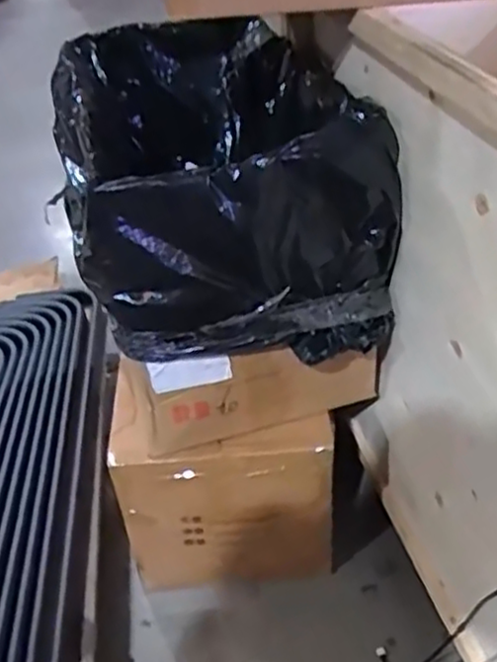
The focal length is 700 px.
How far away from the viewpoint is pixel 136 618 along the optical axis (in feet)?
3.733

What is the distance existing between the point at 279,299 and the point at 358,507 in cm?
59.3

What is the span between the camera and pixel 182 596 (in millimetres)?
1167

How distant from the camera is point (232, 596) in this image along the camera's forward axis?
1.163m

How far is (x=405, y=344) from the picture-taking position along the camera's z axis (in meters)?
0.937

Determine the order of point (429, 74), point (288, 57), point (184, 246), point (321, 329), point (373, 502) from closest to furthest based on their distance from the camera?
point (429, 74), point (184, 246), point (321, 329), point (288, 57), point (373, 502)

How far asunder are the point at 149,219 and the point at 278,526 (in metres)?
0.567

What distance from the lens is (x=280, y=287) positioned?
0.832 metres

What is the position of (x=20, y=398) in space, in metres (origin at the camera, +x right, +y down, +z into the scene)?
(-0.448, 0.132, 1.381)

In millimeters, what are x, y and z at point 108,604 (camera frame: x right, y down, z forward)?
(-239, 463, 1220)

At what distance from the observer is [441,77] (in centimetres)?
66.4

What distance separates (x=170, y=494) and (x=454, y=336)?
1.560 ft

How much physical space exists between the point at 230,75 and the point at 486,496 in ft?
2.340

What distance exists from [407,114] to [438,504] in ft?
1.664

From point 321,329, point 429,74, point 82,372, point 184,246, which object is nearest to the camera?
point 429,74

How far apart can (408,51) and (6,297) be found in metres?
1.226

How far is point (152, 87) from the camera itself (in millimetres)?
1174

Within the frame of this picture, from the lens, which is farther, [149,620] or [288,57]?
[149,620]

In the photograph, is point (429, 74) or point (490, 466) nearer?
point (429, 74)

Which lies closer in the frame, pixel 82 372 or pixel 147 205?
pixel 147 205

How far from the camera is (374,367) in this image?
1.007 meters

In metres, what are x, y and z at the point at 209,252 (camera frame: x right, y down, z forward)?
(-0.043, -0.088, 0.782)

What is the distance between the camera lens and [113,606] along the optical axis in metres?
1.217
